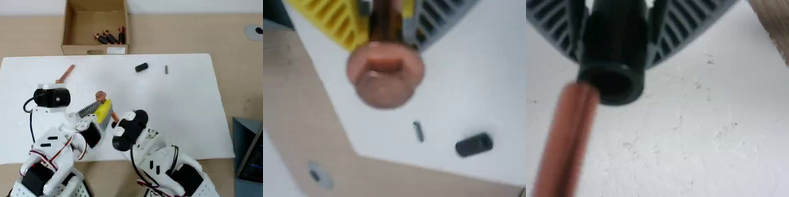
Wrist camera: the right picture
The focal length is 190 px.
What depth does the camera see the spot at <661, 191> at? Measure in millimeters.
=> 200 mm
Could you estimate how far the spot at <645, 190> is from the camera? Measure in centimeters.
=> 20.1 cm
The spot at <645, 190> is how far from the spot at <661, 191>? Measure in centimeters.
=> 1.8 cm
